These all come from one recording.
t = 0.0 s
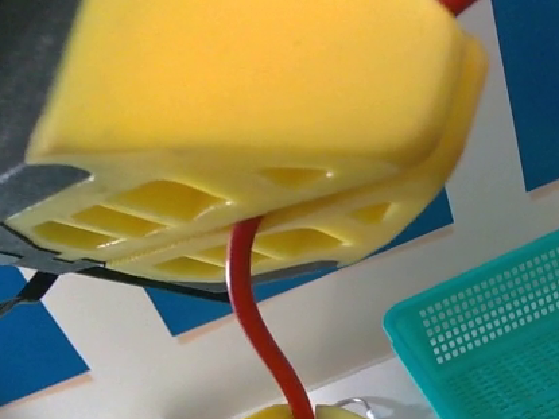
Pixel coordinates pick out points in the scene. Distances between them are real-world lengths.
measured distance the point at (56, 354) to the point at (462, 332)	20.9 inches
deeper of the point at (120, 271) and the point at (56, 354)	the point at (56, 354)
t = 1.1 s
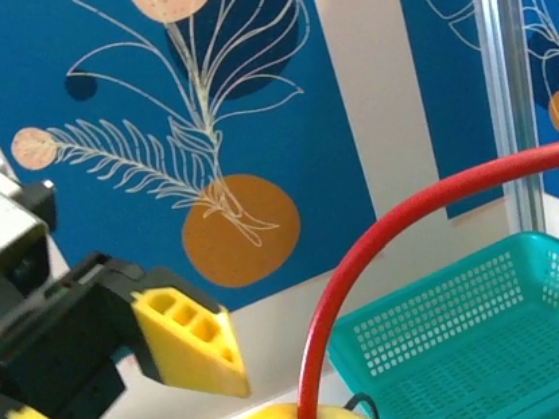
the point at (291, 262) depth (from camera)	30.0 inches
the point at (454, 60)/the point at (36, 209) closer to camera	the point at (36, 209)
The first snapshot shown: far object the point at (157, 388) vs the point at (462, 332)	the point at (157, 388)
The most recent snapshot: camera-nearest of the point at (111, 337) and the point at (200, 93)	the point at (111, 337)
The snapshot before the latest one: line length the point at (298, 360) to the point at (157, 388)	8.1 inches
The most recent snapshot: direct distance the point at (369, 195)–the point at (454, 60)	8.5 inches
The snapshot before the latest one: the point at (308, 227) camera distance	2.6 inches
